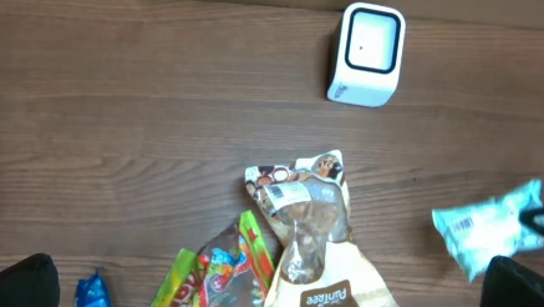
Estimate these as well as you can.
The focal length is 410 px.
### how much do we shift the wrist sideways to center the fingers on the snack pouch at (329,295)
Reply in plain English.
Compared with the fingertips, the snack pouch at (329,295) sits off to the side by 2.9in right.

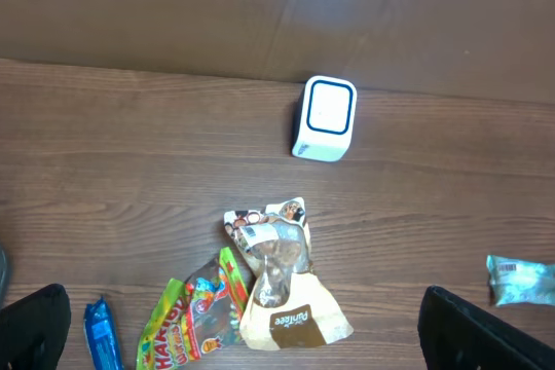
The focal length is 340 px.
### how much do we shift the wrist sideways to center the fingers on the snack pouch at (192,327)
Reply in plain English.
Compared with the fingertips, the snack pouch at (192,327) sits off to the side by 2.6in left.

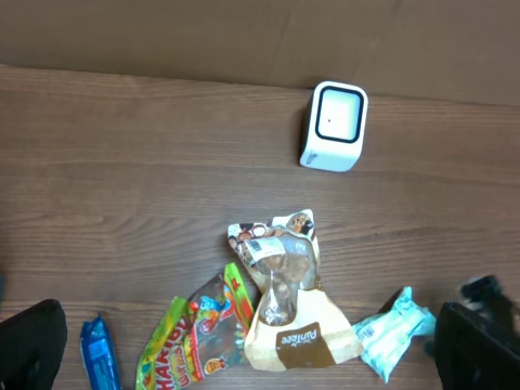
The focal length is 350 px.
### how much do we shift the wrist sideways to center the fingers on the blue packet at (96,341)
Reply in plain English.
Compared with the fingertips, the blue packet at (96,341) sits off to the side by 7.3in left.

